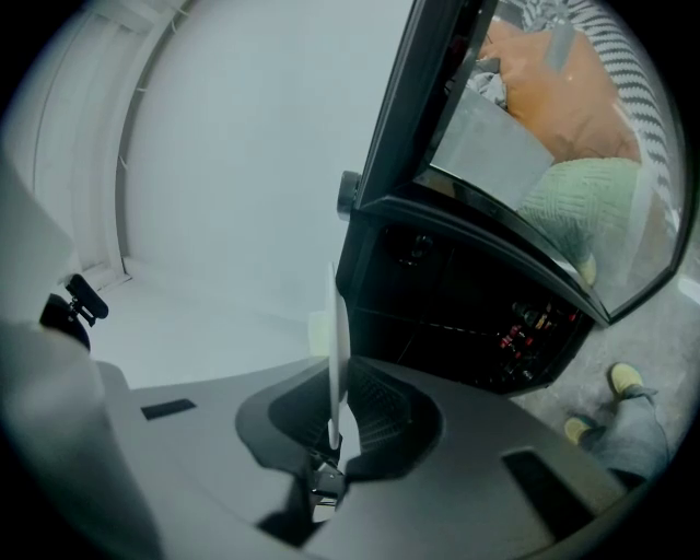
Q: Which of the spot at (345, 252) and the spot at (241, 272) is the camera farther from?
A: The spot at (241, 272).
Q: Depth to the spot at (280, 294), please.
A: I'd estimate 75.2 centimetres.
Q: How far from the camera would you say the spot at (360, 245) is?
A: Somewhere near 17.6 centimetres.
Q: The spot at (211, 244) and the spot at (364, 231): which is further from the camera?
A: The spot at (211, 244) is the more distant one.
